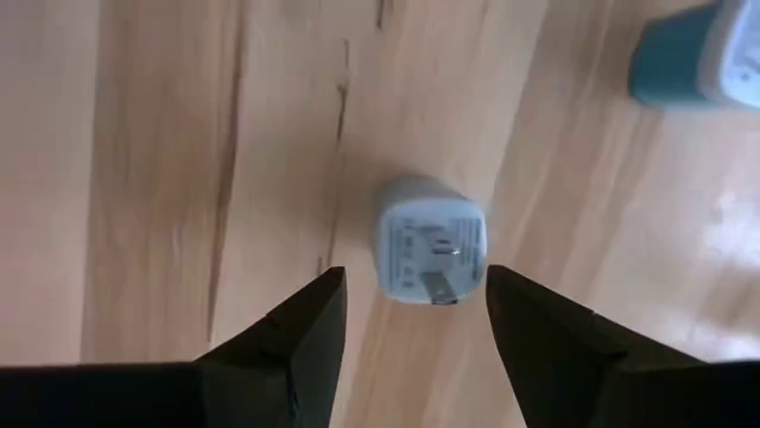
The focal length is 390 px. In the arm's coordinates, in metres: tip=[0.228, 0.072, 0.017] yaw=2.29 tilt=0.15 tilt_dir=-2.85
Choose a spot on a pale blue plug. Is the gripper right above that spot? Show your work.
Pale blue plug: pixel (432, 241)
Going straight down, the gripper lands at: (427, 281)
Error right in the image ≈ 0.001 m
Error up in the image ≈ 0.012 m
Image right, in the arm's axes = (cos(yaw), sin(yaw)) = (cos(2.29), sin(2.29)) = (-0.659, 0.752)
Image up, in the arm's axes = (-sin(yaw), cos(yaw)) = (-0.752, -0.659)
Move = error right × image right + error up × image up = 0.001 × (-0.659, 0.752) + 0.012 × (-0.752, -0.659) = (-0.010, -0.007) m
Target = tip + move = (0.228, 0.072) + (-0.010, -0.007) = (0.218, 0.065) m
Distance to move = √((-0.010)² + (-0.007)²) = 0.012 m
Lined up (within 0.02 m)? 0.012 < 0.02, so yes
